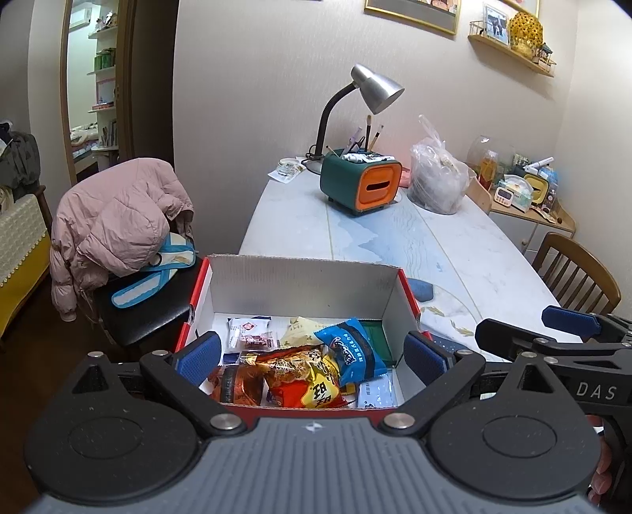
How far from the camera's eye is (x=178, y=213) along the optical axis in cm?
100.1

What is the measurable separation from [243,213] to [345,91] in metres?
0.714

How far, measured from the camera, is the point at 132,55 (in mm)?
1697

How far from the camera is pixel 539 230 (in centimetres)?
97.6

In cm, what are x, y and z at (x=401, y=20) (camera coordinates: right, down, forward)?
(34.5, -94.3, 81.9)

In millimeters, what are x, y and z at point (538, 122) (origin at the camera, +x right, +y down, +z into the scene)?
(1097, -686, 1001)

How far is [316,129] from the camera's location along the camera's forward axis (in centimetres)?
109.9

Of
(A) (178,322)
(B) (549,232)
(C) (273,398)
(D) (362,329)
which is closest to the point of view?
(C) (273,398)

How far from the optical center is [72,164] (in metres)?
1.408

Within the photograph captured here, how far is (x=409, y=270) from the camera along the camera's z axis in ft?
1.968

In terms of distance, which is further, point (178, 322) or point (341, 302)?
point (178, 322)

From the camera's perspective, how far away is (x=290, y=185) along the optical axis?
88.2 cm

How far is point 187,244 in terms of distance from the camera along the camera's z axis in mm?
1018

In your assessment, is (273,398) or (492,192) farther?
(492,192)

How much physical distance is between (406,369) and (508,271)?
1.630ft

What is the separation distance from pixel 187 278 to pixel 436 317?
78.4 cm

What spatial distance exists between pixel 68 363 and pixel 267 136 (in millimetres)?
1342

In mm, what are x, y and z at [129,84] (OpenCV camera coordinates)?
(-1581, -1542, 1834)

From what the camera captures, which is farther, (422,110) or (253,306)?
(422,110)

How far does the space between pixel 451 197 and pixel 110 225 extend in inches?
41.69

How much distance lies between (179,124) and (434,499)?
4.397 ft

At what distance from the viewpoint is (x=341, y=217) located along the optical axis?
0.748 metres

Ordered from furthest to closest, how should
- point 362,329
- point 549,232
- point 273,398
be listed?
point 549,232, point 362,329, point 273,398
